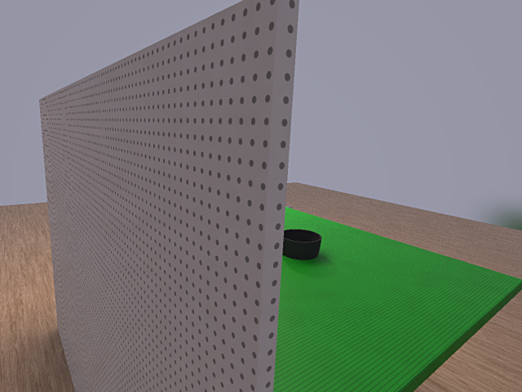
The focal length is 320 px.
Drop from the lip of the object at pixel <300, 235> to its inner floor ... 5.9 centimetres
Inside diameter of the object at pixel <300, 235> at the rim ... 13.0 centimetres
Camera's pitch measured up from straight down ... 79 degrees
